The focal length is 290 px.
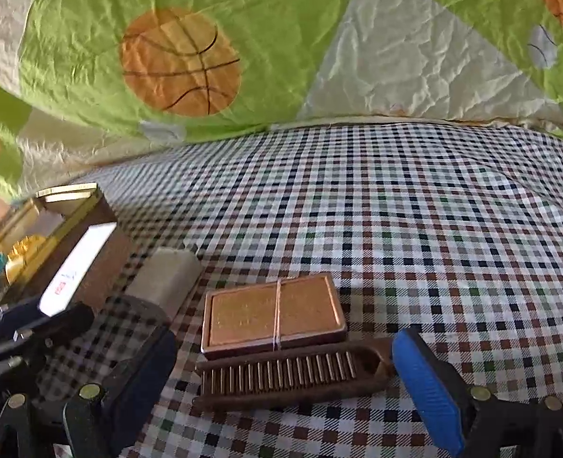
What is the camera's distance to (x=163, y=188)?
0.32m

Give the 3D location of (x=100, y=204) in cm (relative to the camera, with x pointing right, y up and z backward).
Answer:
(-17.5, 2.7, -24.4)

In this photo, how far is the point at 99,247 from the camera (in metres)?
0.16

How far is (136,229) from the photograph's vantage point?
0.27 meters

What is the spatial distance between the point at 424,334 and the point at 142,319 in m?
0.18

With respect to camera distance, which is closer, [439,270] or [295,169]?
[439,270]

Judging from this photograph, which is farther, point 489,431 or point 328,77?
point 328,77

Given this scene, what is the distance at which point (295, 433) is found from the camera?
0.359 feet

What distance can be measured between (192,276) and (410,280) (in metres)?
0.14

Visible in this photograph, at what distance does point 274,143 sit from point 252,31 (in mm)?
143

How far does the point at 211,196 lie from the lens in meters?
0.28

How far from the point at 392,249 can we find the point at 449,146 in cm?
18.2

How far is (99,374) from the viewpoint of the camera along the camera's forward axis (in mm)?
145

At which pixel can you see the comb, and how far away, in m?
(290, 376), 0.121 m

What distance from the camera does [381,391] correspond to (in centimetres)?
11.7

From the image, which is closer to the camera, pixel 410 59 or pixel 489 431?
pixel 489 431

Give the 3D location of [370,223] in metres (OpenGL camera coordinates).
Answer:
(0.065, 0.005, -0.210)

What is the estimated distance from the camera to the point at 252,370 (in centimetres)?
12.6
